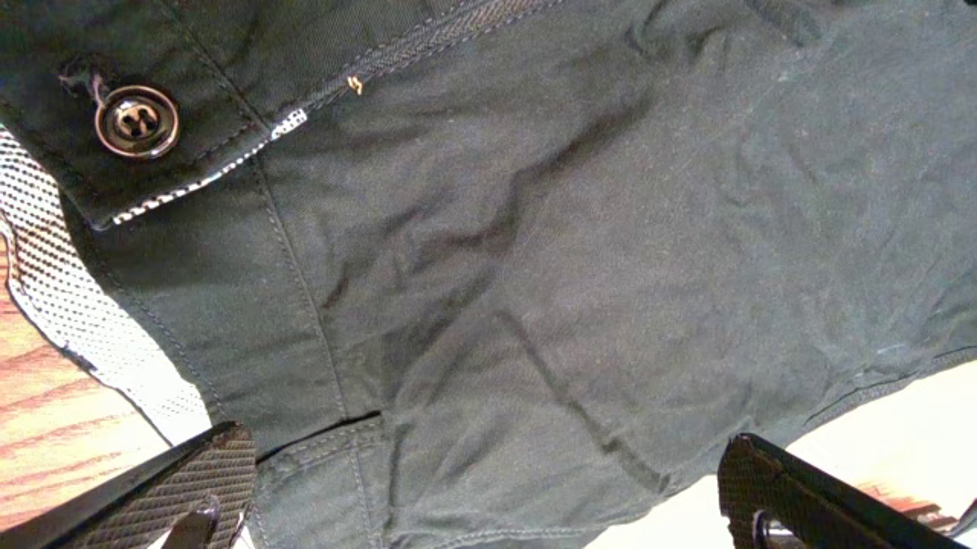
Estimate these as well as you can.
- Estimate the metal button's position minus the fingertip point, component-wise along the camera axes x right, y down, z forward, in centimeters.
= (-8.1, -7.0, 1.8)
